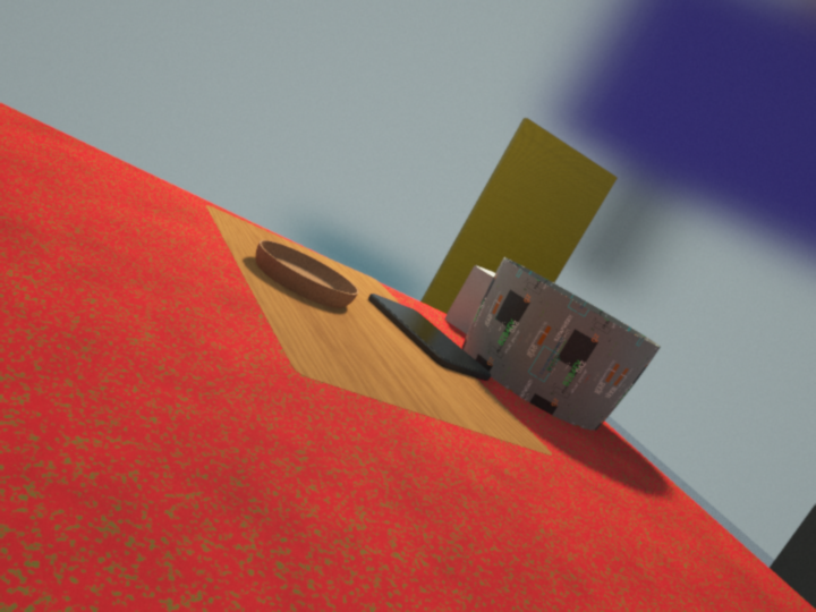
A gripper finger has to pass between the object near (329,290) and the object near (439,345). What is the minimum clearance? Around 5.3 cm
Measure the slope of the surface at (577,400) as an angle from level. Around 83°
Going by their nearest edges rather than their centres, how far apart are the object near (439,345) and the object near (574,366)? Around 1.4 cm
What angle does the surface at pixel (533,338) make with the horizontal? Around 86°
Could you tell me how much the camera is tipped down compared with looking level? Around 10°
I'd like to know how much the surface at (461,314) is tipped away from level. Around 90°
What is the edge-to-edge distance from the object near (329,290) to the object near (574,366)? Around 15.1 cm
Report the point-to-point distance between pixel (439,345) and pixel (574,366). Around 13.8 cm
